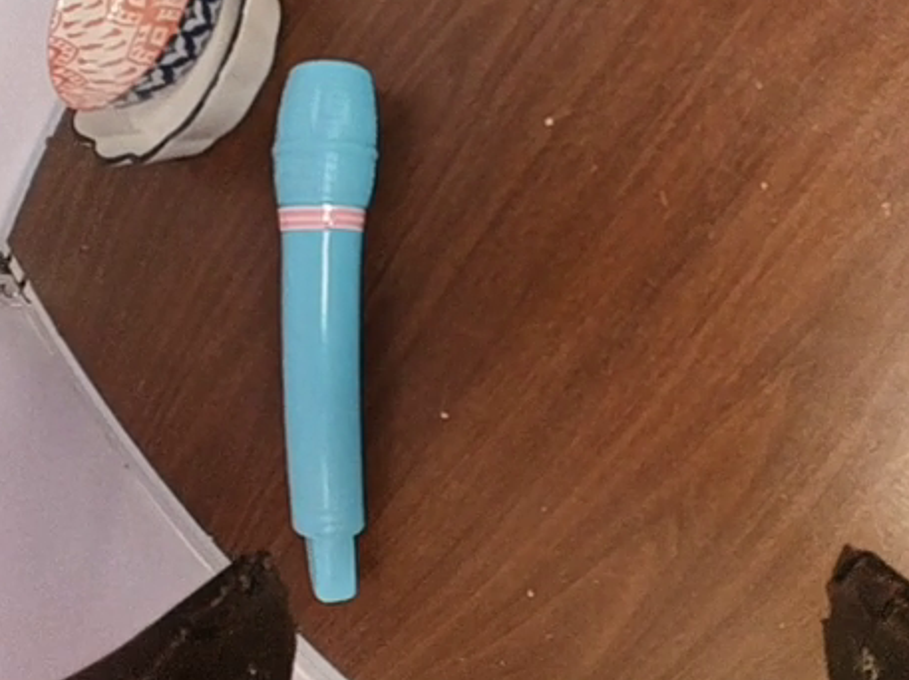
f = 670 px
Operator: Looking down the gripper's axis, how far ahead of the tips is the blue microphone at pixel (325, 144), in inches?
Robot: 7.2 inches
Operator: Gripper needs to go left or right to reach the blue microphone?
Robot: Left
